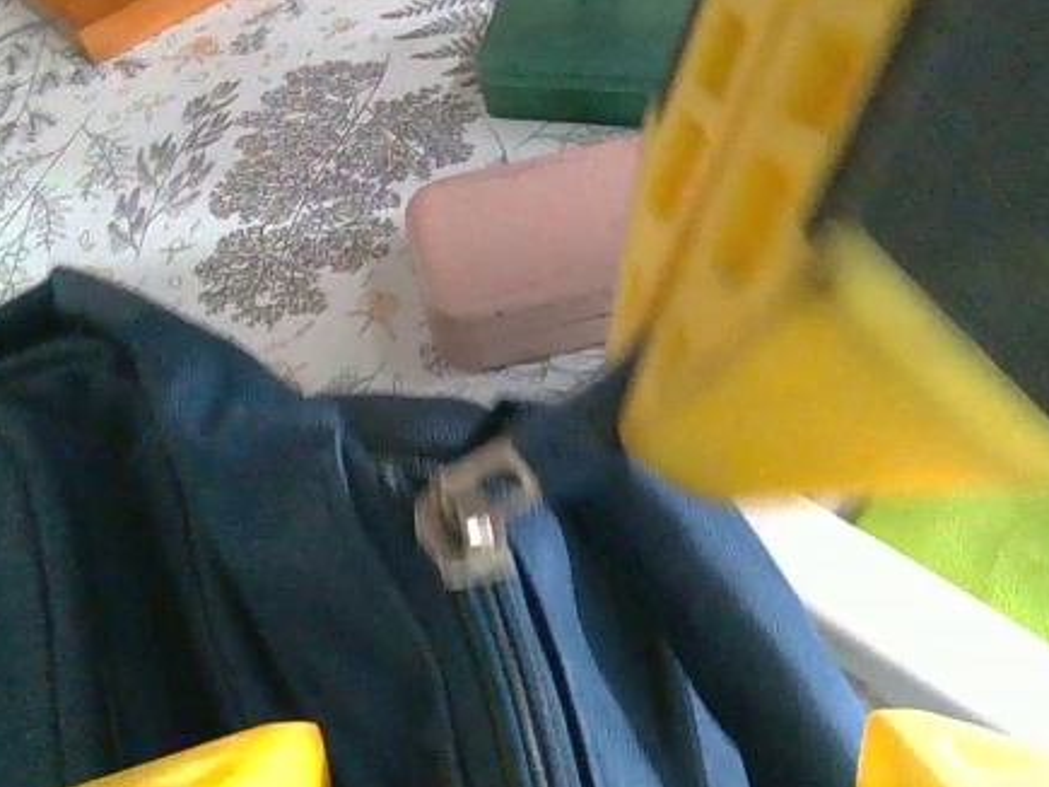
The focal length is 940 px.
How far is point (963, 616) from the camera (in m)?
0.221
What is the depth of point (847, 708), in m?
0.121
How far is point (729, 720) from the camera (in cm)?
12.2
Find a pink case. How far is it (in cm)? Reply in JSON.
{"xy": [517, 261], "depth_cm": 30.8}
